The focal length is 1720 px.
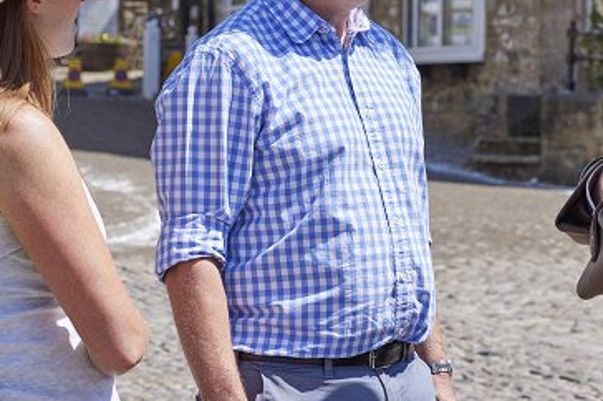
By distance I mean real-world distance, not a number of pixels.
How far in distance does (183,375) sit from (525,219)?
6.19m

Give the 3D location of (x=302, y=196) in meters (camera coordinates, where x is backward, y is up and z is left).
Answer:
(-3.13, 0.01, 0.00)

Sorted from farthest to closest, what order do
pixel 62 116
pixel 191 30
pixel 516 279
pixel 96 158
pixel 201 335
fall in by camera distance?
pixel 191 30 → pixel 62 116 → pixel 96 158 → pixel 516 279 → pixel 201 335

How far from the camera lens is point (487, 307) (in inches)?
372

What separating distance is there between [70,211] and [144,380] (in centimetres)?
501

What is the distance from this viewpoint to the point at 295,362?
3.12 meters

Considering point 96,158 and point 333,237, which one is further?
point 96,158

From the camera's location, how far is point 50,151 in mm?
2622

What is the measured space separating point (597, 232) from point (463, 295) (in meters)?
6.60

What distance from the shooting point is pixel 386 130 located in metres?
3.26

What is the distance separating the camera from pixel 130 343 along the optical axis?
8.97ft

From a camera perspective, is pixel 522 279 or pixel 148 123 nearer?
pixel 522 279

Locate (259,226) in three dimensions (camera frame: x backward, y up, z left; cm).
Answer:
(-312, -5, 8)

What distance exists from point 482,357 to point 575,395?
2.75 ft

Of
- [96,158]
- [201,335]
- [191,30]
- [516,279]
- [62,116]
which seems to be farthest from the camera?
[191,30]

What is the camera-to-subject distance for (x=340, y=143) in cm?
315

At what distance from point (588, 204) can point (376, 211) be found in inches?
17.8

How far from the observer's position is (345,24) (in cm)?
333

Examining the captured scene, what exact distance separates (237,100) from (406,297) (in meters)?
0.49

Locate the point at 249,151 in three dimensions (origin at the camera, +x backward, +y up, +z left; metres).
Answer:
(-3.09, 0.09, 0.09)

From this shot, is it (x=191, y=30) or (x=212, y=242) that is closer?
(x=212, y=242)

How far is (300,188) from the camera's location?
312 cm

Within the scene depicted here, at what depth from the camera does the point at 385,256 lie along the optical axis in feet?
10.4
